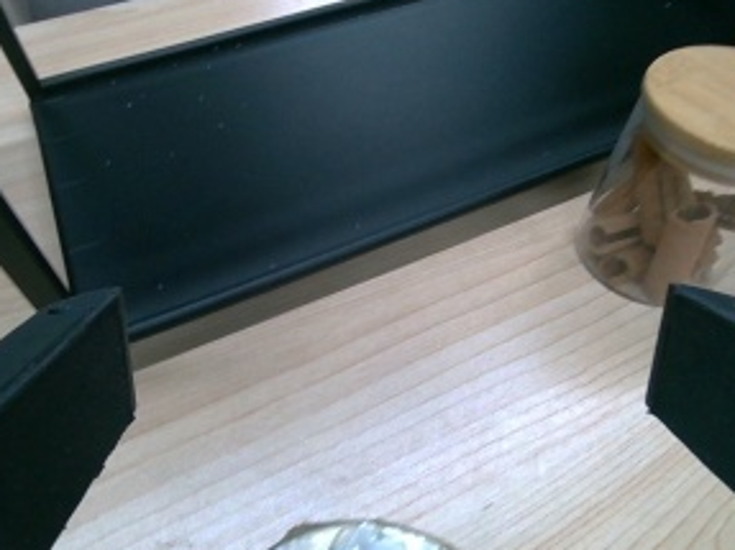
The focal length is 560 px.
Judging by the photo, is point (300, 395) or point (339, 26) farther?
point (339, 26)

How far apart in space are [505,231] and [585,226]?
0.036 m

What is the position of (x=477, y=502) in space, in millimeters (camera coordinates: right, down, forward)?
(39, 81, 200)

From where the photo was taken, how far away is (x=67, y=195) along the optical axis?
0.262 m

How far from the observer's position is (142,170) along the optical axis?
275mm

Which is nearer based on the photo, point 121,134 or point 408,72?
point 121,134

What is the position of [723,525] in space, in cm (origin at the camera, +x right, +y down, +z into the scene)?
(12.3, 8.7, 20.0)

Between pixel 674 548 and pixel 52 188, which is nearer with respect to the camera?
pixel 674 548

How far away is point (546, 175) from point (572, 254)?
41mm

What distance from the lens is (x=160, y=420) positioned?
0.689ft

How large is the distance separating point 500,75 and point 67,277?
0.265 meters

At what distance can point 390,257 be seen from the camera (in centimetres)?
26.5

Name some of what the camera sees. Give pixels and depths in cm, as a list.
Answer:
- jar (715, 170): 19.5 cm

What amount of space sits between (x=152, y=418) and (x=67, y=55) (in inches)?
10.92

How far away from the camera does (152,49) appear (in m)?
0.362

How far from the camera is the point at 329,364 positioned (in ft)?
0.753

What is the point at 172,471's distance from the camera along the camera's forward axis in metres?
0.199

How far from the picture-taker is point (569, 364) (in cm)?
23.6
